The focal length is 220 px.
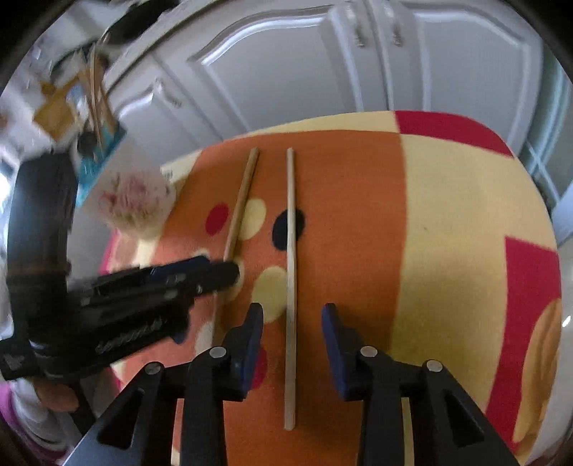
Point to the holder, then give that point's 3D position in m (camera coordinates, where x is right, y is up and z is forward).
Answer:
[133,201], at (-0.173, 0.059, 0.196)

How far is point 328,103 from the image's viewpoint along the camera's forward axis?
40.8cm

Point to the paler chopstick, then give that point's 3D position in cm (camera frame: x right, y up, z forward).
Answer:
(290, 272), at (0.1, -1.3, 15.4)

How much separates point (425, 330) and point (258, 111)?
542 mm

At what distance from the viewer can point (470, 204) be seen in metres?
0.123

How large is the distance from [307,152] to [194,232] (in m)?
0.140

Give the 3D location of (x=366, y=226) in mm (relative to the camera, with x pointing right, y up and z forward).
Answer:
(55, 20, 149)

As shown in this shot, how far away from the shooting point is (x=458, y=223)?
12.3cm

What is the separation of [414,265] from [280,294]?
93 mm

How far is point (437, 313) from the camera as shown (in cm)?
11.0

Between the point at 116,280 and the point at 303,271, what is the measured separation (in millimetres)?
139

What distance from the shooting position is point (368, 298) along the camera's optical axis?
0.428ft

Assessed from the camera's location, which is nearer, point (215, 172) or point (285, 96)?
point (215, 172)

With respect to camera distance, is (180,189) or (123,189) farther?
(180,189)

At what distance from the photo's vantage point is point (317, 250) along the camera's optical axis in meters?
0.156

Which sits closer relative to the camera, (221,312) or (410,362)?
(410,362)

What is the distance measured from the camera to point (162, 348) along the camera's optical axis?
17.3 centimetres

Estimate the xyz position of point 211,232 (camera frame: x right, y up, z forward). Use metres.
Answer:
(-0.074, 0.021, 0.204)

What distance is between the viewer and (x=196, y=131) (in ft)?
1.692
